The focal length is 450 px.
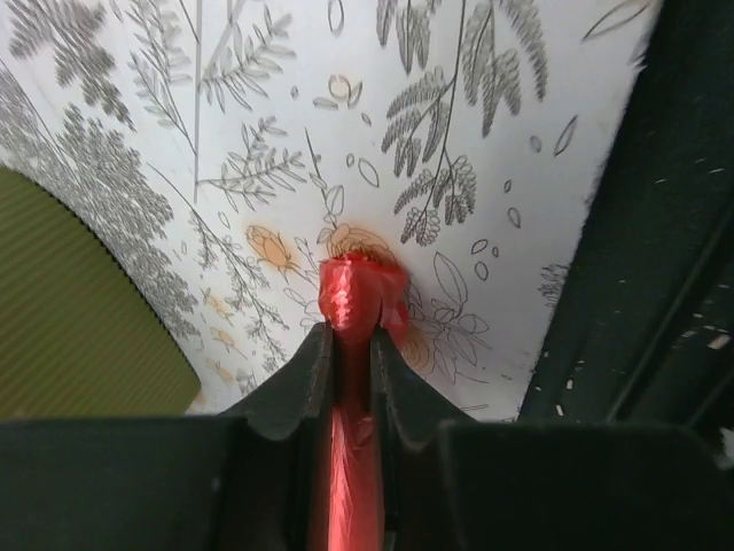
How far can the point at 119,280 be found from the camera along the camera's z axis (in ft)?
0.786

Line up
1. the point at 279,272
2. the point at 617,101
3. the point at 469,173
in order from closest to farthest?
1. the point at 617,101
2. the point at 469,173
3. the point at 279,272

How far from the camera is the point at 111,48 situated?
0.444 feet

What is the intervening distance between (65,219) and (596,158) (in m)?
0.231

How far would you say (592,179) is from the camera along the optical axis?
0.098 m

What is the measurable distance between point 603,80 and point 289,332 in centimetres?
15.6

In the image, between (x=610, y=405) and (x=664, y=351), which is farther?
(x=610, y=405)

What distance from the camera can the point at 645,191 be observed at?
0.316ft

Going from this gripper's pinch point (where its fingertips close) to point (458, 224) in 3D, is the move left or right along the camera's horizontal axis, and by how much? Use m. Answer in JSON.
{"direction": "right", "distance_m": 0.029}

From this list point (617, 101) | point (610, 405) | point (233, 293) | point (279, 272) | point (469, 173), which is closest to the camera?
point (617, 101)

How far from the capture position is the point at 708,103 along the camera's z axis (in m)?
0.082

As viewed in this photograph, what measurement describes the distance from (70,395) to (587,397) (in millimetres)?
232

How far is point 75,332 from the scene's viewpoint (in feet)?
0.724

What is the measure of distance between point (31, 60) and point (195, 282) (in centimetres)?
10.4

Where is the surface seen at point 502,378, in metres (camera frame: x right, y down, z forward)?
(0.051, 0.035, 0.159)

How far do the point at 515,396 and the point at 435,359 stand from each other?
0.032m

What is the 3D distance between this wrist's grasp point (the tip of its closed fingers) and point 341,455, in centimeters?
3.8

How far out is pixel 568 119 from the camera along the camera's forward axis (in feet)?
0.302

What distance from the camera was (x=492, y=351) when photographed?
152 mm

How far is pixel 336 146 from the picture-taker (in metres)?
0.123

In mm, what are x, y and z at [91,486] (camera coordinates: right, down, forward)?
(-18, 14, 30)

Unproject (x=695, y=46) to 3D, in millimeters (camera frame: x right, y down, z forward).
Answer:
(58, -40, 76)

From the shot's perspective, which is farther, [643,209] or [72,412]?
[72,412]

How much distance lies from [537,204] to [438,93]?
0.035m

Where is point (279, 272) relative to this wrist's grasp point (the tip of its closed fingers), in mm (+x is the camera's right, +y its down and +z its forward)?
(-29, -21, 27)

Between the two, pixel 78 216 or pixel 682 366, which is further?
pixel 78 216

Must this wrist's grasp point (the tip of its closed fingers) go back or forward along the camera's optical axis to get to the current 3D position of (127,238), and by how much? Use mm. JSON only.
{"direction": "forward", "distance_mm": 66}
